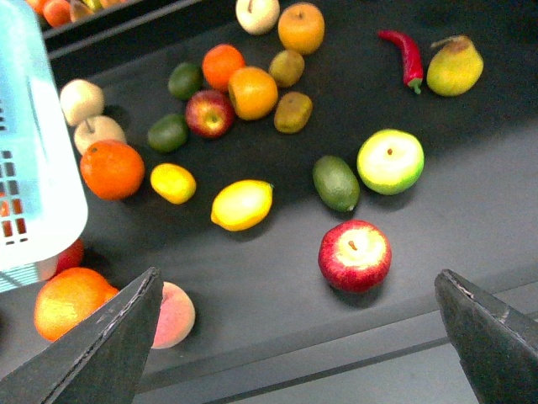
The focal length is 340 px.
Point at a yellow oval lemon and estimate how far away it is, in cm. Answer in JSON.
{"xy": [243, 205], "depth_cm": 44.9}
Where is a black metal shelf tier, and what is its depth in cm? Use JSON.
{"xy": [478, 202], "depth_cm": 43.2}
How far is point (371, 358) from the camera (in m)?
0.318
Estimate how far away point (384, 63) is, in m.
0.597
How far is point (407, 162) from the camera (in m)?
0.420
